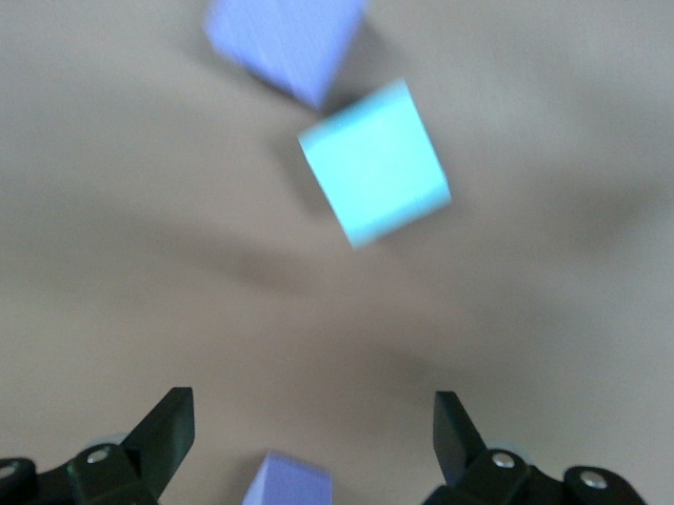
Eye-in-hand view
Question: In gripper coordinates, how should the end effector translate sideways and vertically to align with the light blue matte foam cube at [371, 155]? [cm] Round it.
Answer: Go 3 centimetres to the right and 11 centimetres up.

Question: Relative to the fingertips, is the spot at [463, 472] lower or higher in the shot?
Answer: In the shot, the spot at [463, 472] appears lower than the fingertips.

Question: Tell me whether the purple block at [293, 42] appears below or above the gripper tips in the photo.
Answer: In the photo, the purple block at [293, 42] is above the gripper tips.

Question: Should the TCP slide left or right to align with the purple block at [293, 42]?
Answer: Pretty sure it's left.

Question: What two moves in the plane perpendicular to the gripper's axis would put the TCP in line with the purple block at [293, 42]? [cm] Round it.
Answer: The in-plane displacement from the gripper axis to the purple block at [293, 42] amounts to 1 centimetre to the left and 16 centimetres up.

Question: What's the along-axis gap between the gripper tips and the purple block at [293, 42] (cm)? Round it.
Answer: 4 centimetres in the pointing direction.

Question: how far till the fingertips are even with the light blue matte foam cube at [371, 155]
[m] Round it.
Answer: Around 0.06 metres to go.

